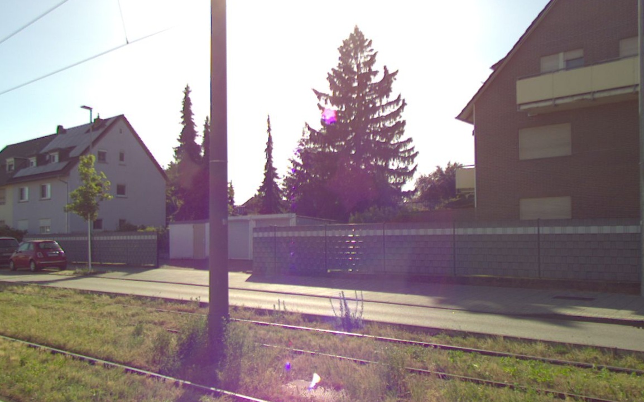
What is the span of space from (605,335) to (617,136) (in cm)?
1347

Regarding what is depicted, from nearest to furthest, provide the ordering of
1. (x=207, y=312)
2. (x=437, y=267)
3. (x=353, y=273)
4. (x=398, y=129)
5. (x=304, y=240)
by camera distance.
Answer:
(x=207, y=312), (x=437, y=267), (x=353, y=273), (x=304, y=240), (x=398, y=129)

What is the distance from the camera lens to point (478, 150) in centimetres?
2409

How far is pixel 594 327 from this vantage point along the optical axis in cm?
1094

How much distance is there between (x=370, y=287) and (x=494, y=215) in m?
8.21

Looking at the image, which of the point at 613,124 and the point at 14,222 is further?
the point at 14,222

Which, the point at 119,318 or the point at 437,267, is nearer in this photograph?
the point at 119,318

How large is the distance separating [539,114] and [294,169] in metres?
37.3

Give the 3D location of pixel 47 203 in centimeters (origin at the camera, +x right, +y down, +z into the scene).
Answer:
(-2276, 23, 4478)

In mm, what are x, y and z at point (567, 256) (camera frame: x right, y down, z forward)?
(6688, 1493, 15664)

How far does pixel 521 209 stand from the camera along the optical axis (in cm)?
2291

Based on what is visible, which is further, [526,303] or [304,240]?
[304,240]

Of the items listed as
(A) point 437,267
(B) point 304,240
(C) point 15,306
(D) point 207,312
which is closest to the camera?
(D) point 207,312

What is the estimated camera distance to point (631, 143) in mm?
20527

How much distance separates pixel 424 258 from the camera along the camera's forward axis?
18250 mm

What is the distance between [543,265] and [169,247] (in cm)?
2278

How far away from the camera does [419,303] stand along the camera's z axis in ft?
47.1

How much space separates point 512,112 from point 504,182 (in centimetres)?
272

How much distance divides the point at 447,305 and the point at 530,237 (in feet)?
13.5

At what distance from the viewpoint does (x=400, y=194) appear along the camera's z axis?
139 ft

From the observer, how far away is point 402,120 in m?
45.5

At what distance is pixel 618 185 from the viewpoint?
67.8 ft

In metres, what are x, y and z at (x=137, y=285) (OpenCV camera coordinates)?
(-6.78, 3.03, 19.96)
